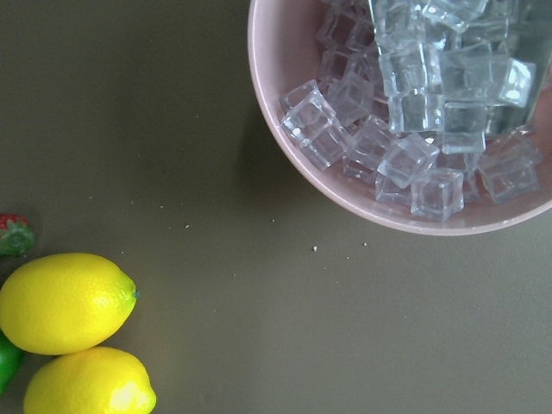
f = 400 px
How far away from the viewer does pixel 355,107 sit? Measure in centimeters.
I'd say 23.9 centimeters.
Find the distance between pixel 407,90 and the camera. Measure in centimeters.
I'd estimate 21.2 centimeters.
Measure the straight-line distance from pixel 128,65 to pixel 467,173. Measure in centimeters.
roughly 25.2 centimeters
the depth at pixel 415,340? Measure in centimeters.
That's 30.2 centimeters.
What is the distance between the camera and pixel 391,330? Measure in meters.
0.302 meters from the camera.
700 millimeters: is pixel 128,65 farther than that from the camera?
No
